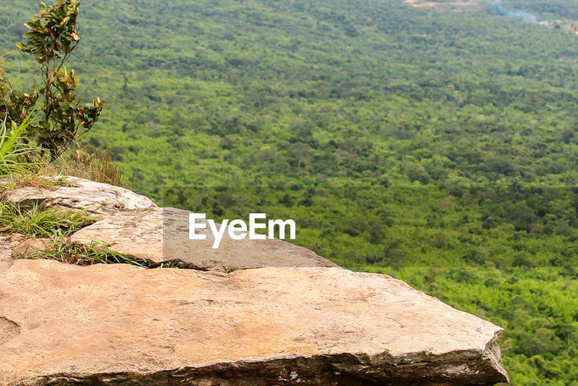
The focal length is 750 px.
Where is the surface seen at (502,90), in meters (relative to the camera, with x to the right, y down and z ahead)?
(22.42, -10.74, 78.17)

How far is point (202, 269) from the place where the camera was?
12.0 ft

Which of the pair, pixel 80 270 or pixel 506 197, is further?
pixel 506 197

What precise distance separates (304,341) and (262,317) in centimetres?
28

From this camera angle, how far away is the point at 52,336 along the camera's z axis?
2910 mm

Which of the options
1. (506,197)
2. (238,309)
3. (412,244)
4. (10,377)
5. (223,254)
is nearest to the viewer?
(10,377)

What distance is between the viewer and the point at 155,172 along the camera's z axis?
47.1 m

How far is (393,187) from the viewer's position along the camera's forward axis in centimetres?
5084

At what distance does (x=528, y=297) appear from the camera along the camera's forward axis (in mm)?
36537

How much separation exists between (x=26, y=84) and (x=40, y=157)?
37.8m

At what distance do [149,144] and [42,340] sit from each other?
5162 centimetres

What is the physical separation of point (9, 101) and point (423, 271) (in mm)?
32953

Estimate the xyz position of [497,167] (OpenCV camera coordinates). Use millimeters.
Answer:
(15811, -1892, 56018)

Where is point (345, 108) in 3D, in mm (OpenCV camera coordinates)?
(5183, -7731, 68933)

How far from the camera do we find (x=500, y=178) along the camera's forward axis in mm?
54243

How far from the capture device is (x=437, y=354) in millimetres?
2760

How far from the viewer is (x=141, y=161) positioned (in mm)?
49653

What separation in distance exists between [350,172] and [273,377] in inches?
1998

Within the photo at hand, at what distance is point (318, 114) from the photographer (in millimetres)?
65763

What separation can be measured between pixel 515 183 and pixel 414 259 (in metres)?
17.5

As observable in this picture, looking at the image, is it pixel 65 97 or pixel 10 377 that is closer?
pixel 10 377

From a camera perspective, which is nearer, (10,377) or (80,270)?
(10,377)

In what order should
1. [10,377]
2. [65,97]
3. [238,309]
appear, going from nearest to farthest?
[10,377] → [238,309] → [65,97]
